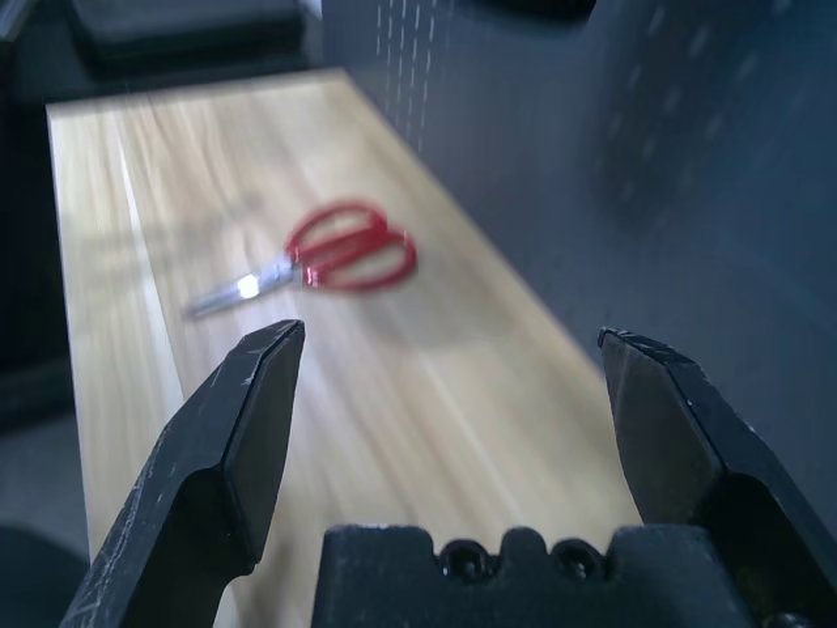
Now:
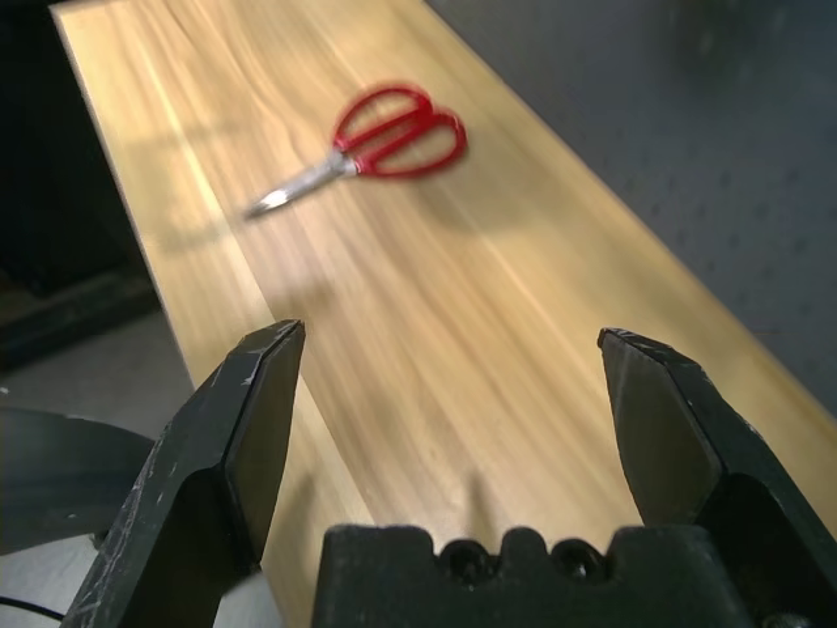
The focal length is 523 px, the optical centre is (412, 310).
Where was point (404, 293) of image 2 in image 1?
[332, 409]
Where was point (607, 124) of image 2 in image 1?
[548, 255]
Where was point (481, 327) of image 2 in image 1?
[407, 451]
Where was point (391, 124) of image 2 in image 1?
[345, 239]
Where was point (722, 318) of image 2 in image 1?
hidden
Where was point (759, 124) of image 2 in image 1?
[678, 267]
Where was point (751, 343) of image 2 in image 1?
hidden
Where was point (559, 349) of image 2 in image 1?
[486, 481]
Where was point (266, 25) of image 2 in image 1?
[243, 141]
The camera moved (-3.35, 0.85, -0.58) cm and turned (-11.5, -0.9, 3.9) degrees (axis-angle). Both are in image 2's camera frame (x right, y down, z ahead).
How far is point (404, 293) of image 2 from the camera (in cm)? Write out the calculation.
Match in image 1: (332, 409)
Lens distortion: small
With the camera's turn undone = (332, 409) rotated by (11.5, 0.9, -3.9) degrees = (345, 308)
Parallax in x = 345 - 404 = -59 px
Pixels from centre = 345 - 412 = -67 px
Depth = (focal length × move right - pixels from centre × move ahead) / parallax = (523 × (-3.35) - (-67) × (-0.58)) / (-59) = (-1752.05 - 38.86) / (-59) = -1790.91 / (-59) = 30.4 cm
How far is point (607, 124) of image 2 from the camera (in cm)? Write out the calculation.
Match in image 1: (548, 255)
Lens distortion: small
With the camera's turn undone = (548, 255) rotated by (11.5, 0.9, -3.9) degrees = (555, 135)
Parallax in x = 555 - 607 = -52 px
Pixels from centre = 555 - 412 = 143 px
Depth = (focal length × move right - pixels from centre × move ahead) / parallax = (523 × (-3.35) - 143 × (-0.58)) / (-52) = (-1752.05 - (-82.94)) / (-52) = -1669.11 / (-52) = 32.1 cm
